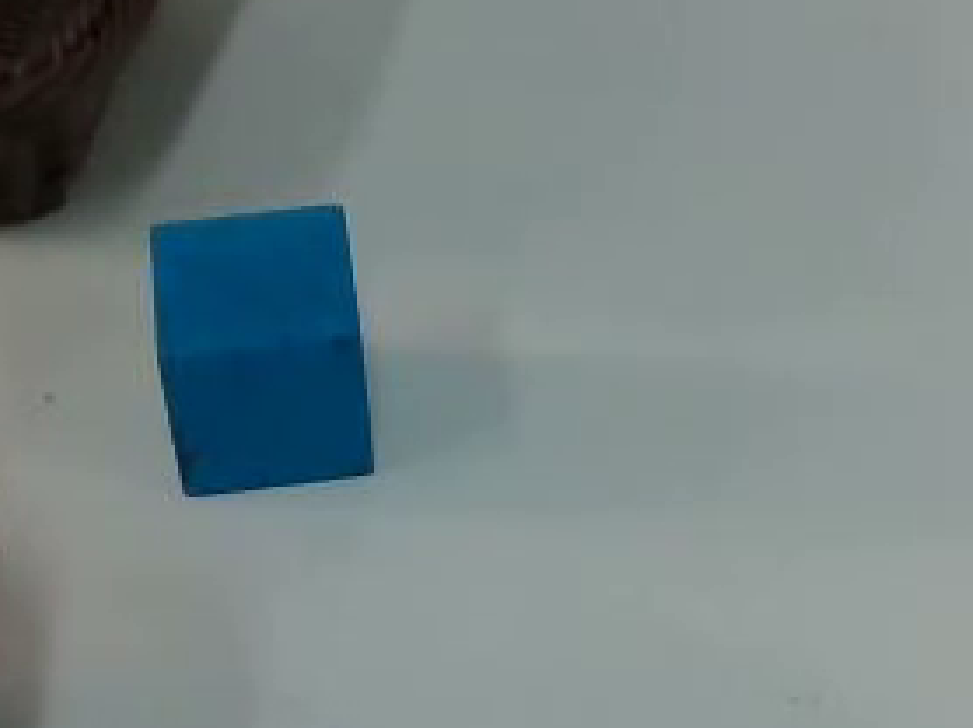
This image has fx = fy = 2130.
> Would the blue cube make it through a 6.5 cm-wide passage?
yes
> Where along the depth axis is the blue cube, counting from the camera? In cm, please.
50.4 cm
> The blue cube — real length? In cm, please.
6.7 cm
